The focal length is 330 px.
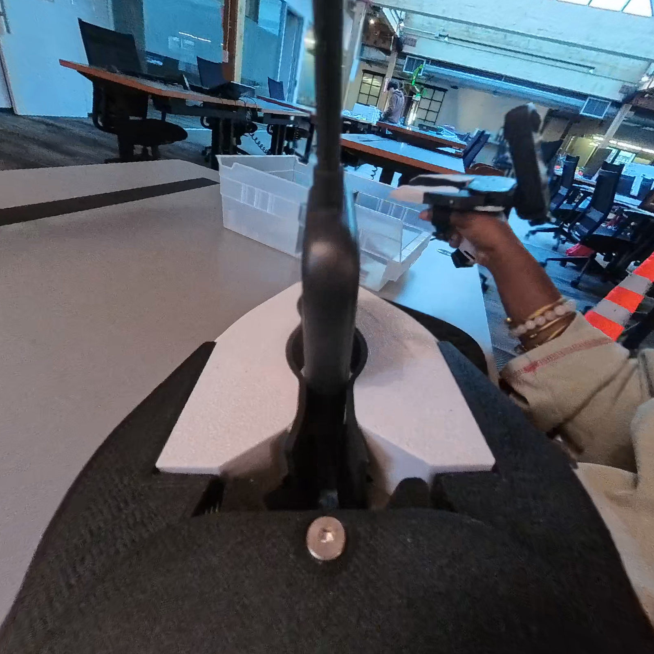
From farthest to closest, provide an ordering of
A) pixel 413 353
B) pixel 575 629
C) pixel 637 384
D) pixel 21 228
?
pixel 21 228, pixel 637 384, pixel 413 353, pixel 575 629

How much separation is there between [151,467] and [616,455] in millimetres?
408

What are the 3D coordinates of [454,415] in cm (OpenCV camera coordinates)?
(2.8, 1.9, 7.4)

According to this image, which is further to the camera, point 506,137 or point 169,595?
point 506,137

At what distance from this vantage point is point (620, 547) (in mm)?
175

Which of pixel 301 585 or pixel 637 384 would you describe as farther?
pixel 637 384

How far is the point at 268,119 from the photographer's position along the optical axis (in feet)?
10.583

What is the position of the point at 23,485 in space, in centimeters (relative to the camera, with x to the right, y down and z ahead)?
(-15.1, 7.8, 17.0)

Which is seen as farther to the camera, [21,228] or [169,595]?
[21,228]

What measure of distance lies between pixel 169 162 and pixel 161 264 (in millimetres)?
545

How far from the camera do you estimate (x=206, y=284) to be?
36.2 centimetres

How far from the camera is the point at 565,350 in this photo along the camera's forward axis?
35.0 cm

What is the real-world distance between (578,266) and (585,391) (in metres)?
3.883

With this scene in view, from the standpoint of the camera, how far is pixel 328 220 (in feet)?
0.207

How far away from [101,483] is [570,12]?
7663 millimetres

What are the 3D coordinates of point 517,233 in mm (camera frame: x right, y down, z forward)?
(2485, -1239, 4206)

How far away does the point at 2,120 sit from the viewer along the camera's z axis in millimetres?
3372

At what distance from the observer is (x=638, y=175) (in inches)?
163.26

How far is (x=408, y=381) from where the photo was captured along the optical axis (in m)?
0.082

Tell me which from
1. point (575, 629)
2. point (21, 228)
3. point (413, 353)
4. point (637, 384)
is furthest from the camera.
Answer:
point (21, 228)

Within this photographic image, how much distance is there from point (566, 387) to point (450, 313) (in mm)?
148

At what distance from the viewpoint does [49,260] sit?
33.4 centimetres

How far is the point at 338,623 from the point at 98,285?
14.23 inches
